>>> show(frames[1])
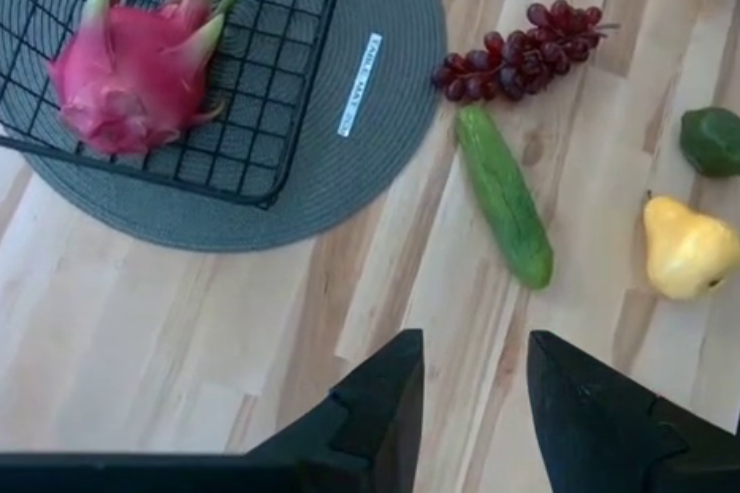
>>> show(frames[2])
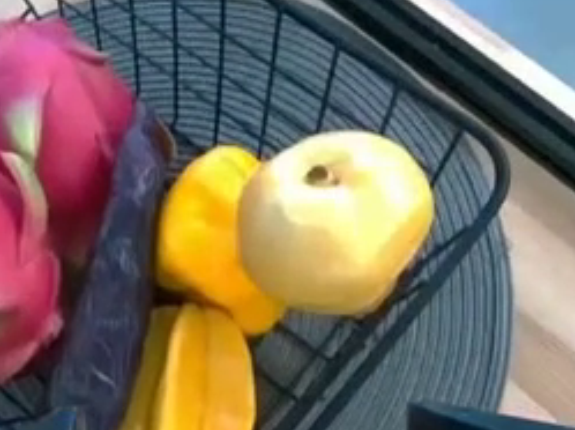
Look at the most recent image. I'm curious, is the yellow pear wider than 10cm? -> No.
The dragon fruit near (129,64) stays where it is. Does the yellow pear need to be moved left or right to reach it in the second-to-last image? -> Left.
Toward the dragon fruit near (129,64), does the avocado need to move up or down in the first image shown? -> Up.
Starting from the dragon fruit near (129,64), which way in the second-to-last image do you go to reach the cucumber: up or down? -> Down.
